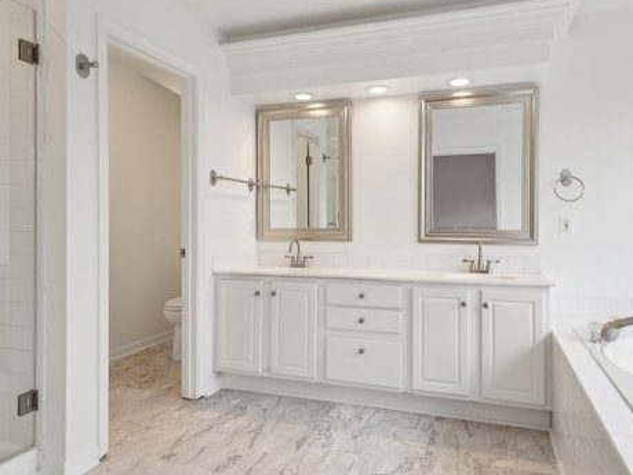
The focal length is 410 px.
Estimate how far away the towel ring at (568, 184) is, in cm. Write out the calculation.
Edge pixels: (568, 169), (568, 202)
Physical span ≈ 20.5 cm
Span in the image = 202 − 169 = 33 px
Distance = focal length × physical span / span in the image = 410 × 20.5 / 33 = 254.7 cm
